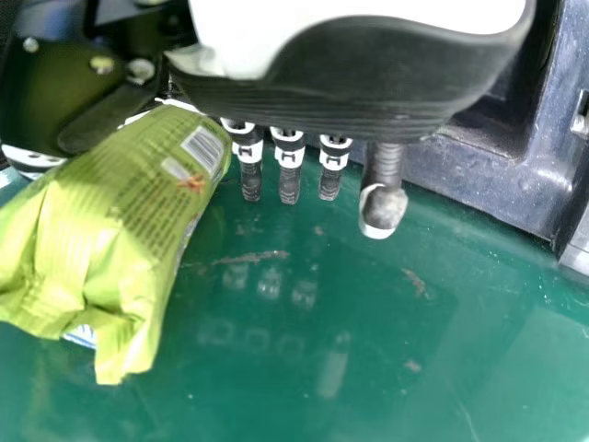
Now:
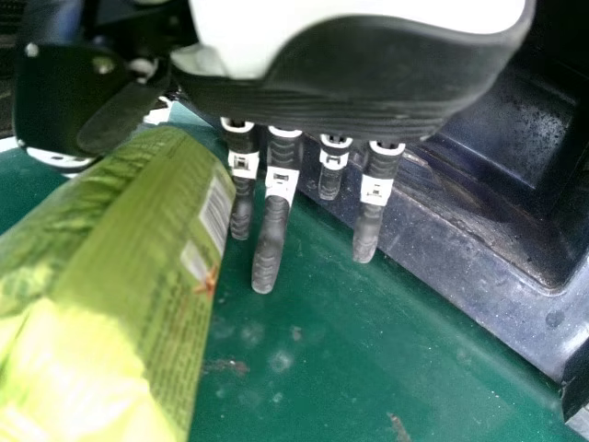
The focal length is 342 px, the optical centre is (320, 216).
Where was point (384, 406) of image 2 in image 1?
[398, 265]
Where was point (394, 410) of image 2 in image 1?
[406, 267]
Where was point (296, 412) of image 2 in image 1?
[331, 274]
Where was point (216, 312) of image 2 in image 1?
[254, 225]
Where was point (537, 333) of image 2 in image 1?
[515, 198]
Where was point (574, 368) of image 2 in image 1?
[557, 220]
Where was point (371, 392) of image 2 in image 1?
[385, 257]
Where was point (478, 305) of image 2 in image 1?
[460, 188]
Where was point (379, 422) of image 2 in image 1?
[396, 275]
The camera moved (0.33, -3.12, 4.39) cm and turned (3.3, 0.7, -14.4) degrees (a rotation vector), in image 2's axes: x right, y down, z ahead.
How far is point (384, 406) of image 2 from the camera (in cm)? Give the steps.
Match in image 1: (398, 265)
Lens distortion: too large to triangulate
Depth ≈ 11.9 cm
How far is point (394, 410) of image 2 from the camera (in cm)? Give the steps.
Match in image 1: (406, 267)
Lens distortion: too large to triangulate
Depth ≈ 11.9 cm
